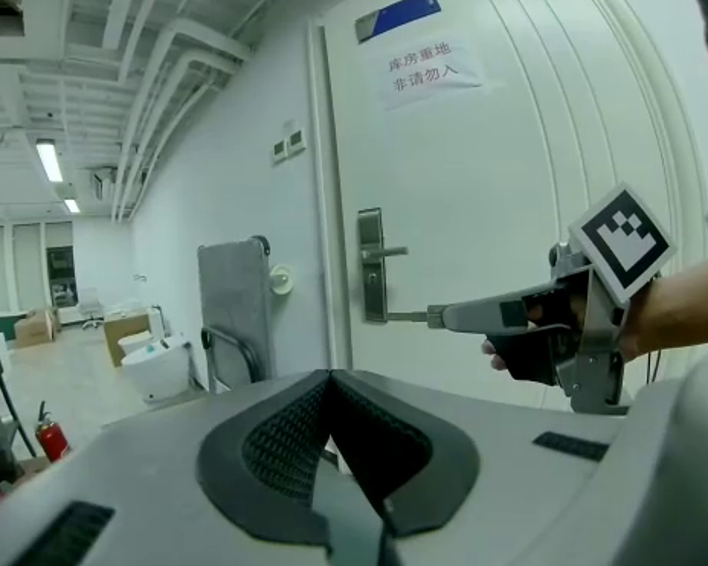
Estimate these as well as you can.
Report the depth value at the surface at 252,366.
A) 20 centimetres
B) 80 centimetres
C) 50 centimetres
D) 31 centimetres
B
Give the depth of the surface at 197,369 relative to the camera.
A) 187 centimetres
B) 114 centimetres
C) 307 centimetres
A
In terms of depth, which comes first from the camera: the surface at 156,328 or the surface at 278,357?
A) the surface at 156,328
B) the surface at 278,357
B
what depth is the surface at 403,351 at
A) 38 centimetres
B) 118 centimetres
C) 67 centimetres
C
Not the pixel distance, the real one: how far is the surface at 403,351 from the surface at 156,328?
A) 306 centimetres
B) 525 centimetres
A
